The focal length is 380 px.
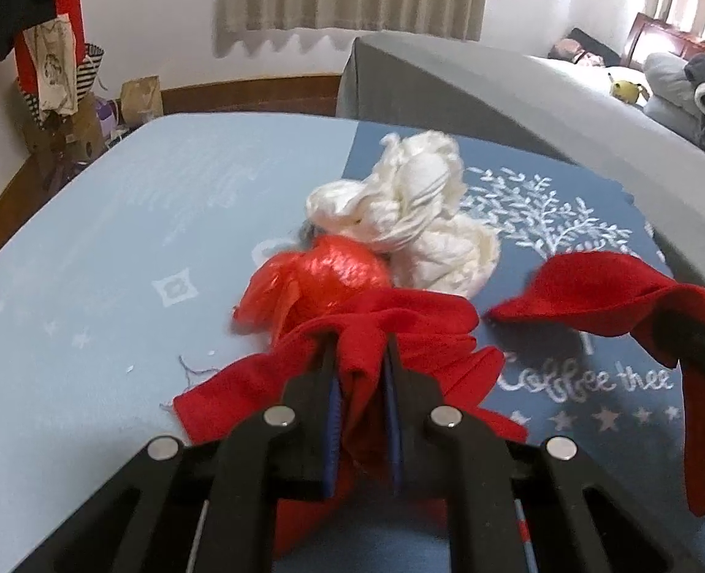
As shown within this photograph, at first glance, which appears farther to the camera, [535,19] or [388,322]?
[535,19]

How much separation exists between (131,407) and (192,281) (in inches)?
3.40

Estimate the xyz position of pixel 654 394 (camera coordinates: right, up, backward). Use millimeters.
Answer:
(180, -70, -166)

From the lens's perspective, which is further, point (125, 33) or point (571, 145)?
point (125, 33)

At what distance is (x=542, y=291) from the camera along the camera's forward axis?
19.1cm

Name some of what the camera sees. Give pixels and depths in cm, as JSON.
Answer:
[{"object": "light blue table cover", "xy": [84, 282], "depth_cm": 20.0}, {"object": "grey-covered bed", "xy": [544, 111], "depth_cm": 71.8}, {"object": "bunched red cloth", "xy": [409, 319], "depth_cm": 12.6}, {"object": "crumpled red plastic bag", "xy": [323, 282], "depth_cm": 15.9}]

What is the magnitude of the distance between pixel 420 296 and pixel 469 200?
190mm

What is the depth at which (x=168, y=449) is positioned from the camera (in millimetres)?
64

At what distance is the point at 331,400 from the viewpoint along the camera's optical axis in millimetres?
84

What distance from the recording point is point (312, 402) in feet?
0.268

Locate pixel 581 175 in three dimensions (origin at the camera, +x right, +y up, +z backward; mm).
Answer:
(269, 125, -369)

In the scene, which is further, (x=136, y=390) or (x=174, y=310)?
(x=174, y=310)

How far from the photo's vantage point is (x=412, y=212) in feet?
0.538

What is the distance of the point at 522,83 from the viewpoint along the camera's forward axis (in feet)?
2.987

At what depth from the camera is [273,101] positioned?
6.233 ft

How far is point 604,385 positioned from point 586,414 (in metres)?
0.026

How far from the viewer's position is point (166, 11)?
1.339 m

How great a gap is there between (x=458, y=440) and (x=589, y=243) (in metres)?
0.275
